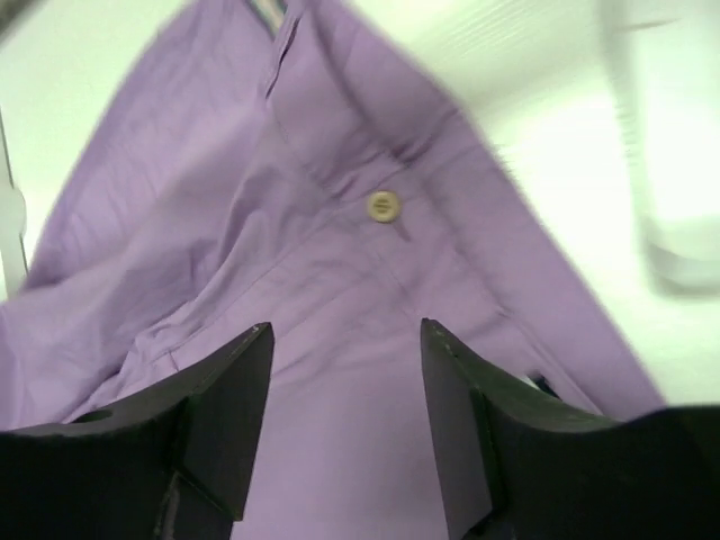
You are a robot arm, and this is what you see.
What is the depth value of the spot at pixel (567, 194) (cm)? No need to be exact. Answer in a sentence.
From the look of it, the spot at pixel (567, 194) is 20 cm from the camera.
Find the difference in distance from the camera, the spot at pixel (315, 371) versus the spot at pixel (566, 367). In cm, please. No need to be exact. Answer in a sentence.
Depth-wise, the spot at pixel (315, 371) exceeds the spot at pixel (566, 367) by 6 cm.
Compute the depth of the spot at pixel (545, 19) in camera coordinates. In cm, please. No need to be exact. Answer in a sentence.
The estimated depth of the spot at pixel (545, 19) from the camera is 21 cm.
